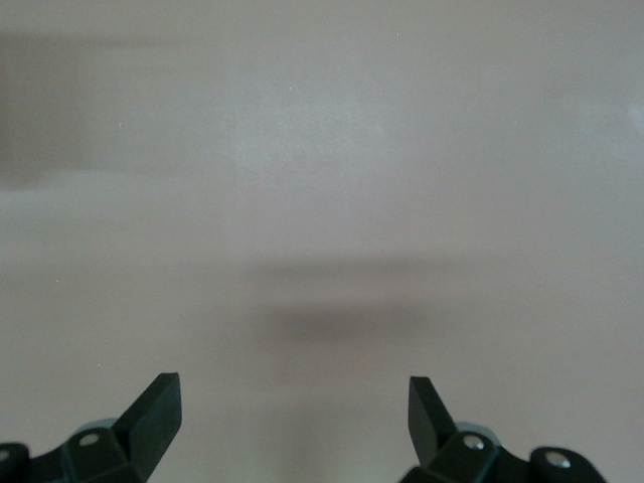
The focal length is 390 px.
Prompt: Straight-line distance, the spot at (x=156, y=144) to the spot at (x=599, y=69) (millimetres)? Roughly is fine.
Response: 618

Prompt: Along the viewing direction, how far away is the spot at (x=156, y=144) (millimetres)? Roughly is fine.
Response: 539

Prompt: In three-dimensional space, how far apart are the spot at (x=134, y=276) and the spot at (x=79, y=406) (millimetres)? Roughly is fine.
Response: 226

